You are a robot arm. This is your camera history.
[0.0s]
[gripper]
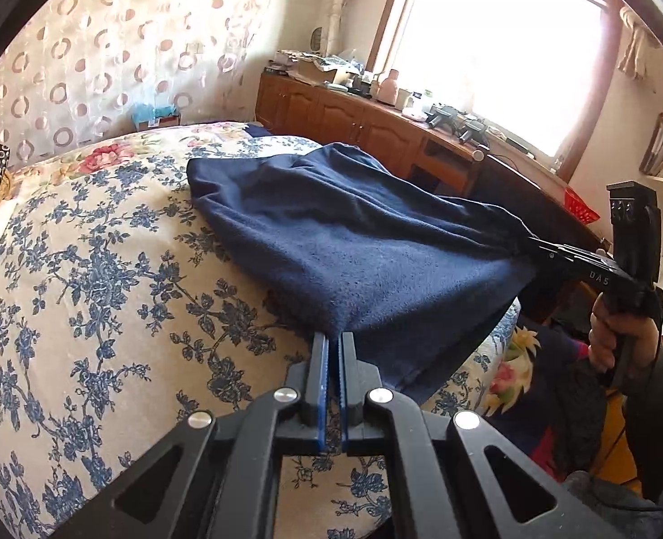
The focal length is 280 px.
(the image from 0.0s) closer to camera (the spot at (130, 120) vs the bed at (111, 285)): The bed at (111, 285).
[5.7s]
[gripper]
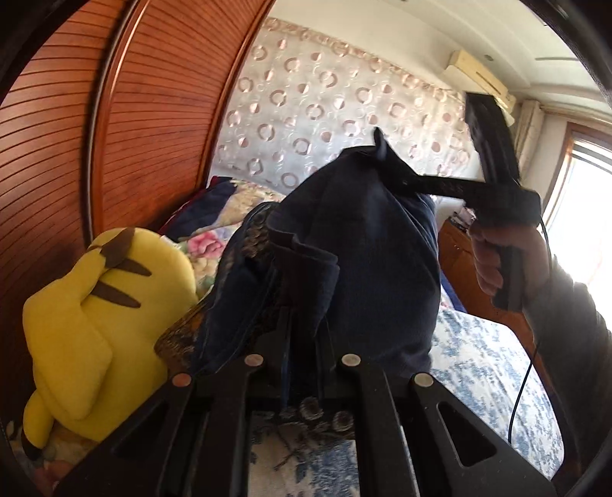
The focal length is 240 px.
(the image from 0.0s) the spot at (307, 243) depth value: 9 inches.
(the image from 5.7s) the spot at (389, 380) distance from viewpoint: 3 inches.
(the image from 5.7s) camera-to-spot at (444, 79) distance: 53 inches.
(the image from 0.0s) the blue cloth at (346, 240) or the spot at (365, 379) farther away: The blue cloth at (346, 240).
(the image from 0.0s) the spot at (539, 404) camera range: 16 inches.
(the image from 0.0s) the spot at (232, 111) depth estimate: 72 inches.
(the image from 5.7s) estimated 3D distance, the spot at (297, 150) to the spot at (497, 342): 73 inches.
